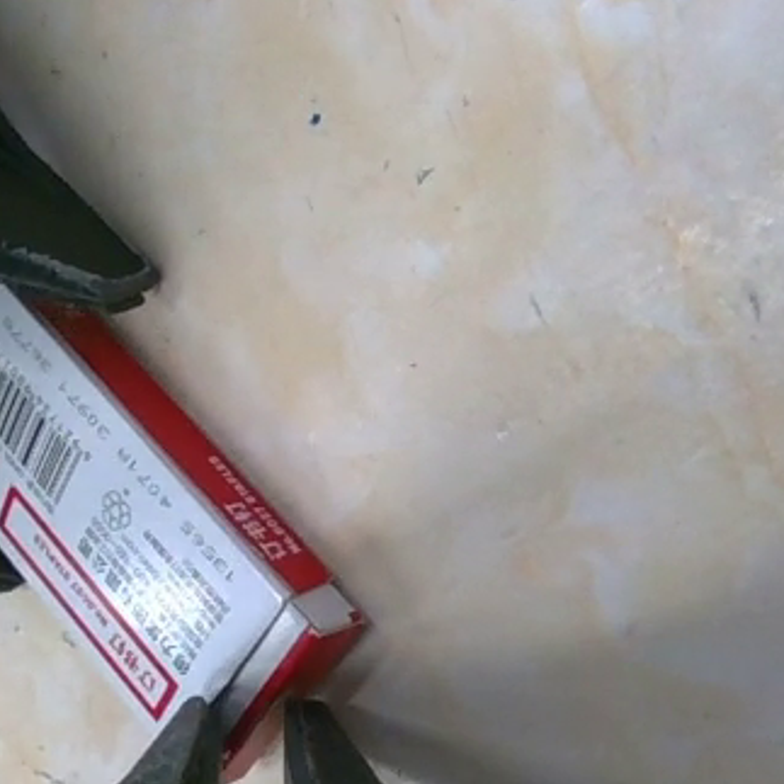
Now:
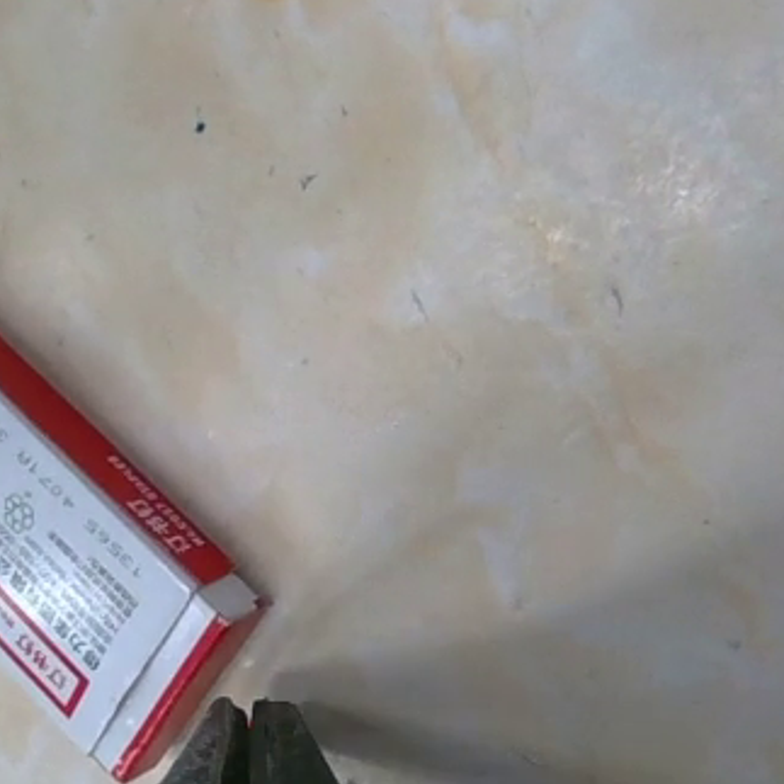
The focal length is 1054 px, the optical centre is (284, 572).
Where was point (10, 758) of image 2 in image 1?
[102, 757]
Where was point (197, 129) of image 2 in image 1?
[312, 121]
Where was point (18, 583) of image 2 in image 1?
[113, 582]
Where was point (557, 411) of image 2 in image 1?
[681, 427]
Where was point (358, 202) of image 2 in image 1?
[475, 198]
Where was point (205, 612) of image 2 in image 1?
[297, 622]
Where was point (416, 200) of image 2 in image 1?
[538, 196]
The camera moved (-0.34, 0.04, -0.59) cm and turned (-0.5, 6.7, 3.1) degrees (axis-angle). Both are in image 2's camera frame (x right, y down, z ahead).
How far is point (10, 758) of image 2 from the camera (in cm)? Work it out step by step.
In image 1: (102, 757)
Lens distortion: small
Corrected for the turn = (102, 757) rotated by (0.5, -6.7, -3.1) degrees = (-17, 766)
Parallax in x = -17 − 10 = -27 px
Pixels from centre = -17 − 284 = -301 px
Depth = (focal length × move right − pixels from centre × move ahead) ÷ parallax = (1054 × (-0.34) − (-301) × (-0.59)) ÷ (-27) = (-358.36 − 177.59) ÷ (-27) = -535.95 ÷ (-27) = 19.9 cm
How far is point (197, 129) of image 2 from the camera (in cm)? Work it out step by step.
In image 1: (312, 121)
Lens distortion: small
Corrected for the turn = (312, 121) rotated by (0.5, -6.7, -3.1) degrees = (163, 110)
Parallax in x = 163 − 197 = -34 px
Pixels from centre = 163 − 284 = -121 px
Depth = (focal length × move right − pixels from centre × move ahead) ÷ parallax = (1054 × (-0.34) − (-121) × (-0.59)) ÷ (-34) = (-358.36 − 71.39) ÷ (-34) = -429.75 ÷ (-34) = 12.6 cm
